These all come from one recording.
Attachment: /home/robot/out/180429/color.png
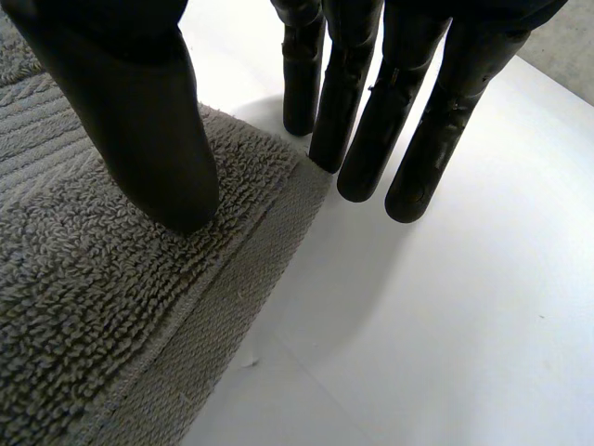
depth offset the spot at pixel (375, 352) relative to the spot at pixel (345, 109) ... -31 mm
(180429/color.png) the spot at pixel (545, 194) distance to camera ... 223 mm
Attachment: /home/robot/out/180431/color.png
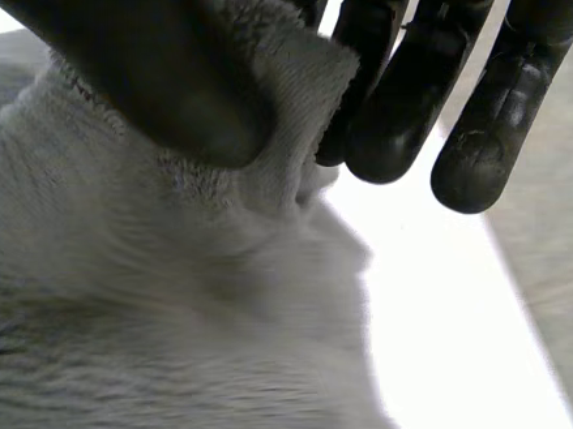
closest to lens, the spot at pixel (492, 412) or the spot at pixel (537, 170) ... the spot at pixel (492, 412)
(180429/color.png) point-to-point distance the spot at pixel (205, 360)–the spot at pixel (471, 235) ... 130 mm
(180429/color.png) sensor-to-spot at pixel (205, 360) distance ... 92 mm
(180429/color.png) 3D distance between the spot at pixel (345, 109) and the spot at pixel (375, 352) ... 89 mm
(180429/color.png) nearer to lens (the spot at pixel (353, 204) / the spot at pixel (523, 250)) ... the spot at pixel (353, 204)
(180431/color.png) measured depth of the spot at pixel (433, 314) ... 374 mm
